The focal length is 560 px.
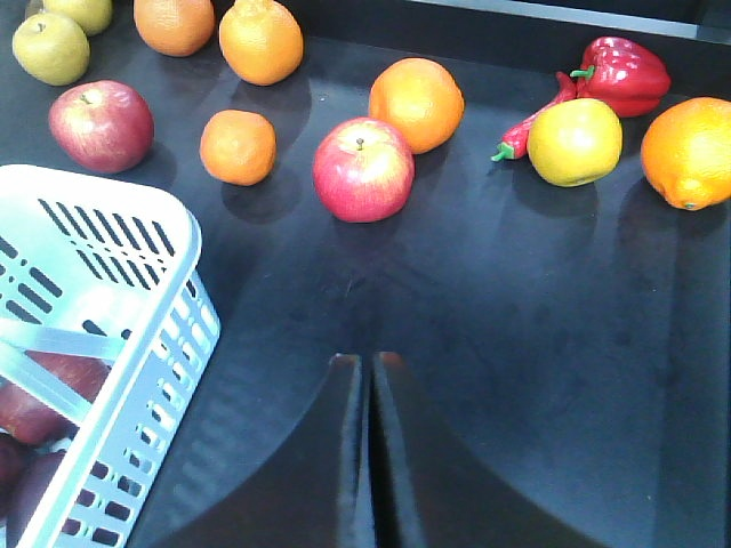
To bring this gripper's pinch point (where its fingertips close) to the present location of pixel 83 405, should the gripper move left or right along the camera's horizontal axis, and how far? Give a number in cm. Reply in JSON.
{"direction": "left", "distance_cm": 15.5}

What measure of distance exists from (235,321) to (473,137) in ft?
1.027

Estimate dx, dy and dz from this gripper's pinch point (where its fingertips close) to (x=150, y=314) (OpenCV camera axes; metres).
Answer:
(-0.133, 0.005, 0.228)

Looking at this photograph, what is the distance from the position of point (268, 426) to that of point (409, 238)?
214 millimetres

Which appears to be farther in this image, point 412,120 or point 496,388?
point 412,120

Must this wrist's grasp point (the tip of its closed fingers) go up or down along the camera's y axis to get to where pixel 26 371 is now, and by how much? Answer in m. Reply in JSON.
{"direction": "down", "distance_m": 0.025}

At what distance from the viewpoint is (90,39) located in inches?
29.73

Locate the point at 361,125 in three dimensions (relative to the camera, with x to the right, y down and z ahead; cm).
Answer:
(-0.5, -12.0, 51.2)

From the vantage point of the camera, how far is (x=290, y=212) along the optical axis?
0.570m

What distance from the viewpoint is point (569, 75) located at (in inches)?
25.17

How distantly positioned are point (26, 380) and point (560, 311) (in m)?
0.392

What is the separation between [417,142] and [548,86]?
0.192 metres

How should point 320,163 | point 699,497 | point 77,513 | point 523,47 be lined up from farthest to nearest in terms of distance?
point 523,47 → point 320,163 → point 699,497 → point 77,513

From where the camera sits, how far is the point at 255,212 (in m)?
0.574

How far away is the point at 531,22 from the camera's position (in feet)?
1.984

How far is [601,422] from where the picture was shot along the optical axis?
0.434 meters

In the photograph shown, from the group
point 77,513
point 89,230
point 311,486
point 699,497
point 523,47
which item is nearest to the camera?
point 311,486

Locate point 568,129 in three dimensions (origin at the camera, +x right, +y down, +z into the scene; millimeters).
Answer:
(178, -113, 502)

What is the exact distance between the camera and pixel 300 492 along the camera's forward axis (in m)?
0.070

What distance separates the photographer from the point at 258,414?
461 millimetres

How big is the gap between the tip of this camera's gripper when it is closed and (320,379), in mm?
362

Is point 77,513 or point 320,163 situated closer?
point 77,513

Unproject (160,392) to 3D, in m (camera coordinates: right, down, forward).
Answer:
(-0.146, 0.096, 0.404)

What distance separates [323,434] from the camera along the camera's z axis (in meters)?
0.085

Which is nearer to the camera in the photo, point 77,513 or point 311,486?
point 311,486

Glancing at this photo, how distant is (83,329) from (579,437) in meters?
0.428

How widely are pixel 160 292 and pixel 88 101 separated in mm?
308
